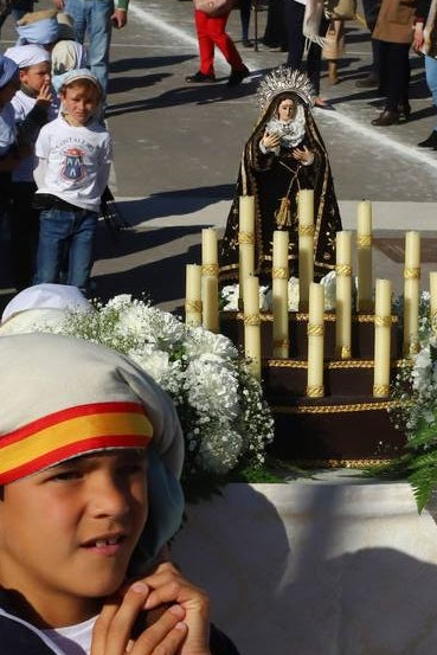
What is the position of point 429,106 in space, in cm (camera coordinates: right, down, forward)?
(216, -227, 1705)

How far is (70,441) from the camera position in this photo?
2.22 meters

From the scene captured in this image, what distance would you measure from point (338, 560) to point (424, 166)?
1043cm

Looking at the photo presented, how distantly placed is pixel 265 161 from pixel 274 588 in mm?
4630

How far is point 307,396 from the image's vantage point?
15.2 ft

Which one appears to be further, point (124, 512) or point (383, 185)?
point (383, 185)

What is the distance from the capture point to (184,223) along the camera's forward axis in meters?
12.3

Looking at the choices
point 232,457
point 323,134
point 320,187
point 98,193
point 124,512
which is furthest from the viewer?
point 323,134

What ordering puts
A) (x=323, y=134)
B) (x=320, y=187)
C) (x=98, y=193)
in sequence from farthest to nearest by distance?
(x=323, y=134), (x=98, y=193), (x=320, y=187)

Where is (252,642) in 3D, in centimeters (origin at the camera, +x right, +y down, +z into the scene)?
(9, 79, 421)

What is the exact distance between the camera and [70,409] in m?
2.23

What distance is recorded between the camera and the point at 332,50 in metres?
17.2

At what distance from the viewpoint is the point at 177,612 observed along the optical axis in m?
2.15

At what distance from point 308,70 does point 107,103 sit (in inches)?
82.3

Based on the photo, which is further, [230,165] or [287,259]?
[230,165]

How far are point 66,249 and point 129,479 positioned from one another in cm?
729

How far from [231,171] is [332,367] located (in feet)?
30.6

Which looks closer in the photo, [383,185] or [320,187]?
[320,187]

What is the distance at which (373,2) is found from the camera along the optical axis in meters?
19.1

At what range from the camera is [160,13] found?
2206 centimetres

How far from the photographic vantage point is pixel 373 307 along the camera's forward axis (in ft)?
17.2

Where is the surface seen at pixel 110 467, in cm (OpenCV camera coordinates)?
(-14, 19, 225)

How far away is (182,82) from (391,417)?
13324 mm
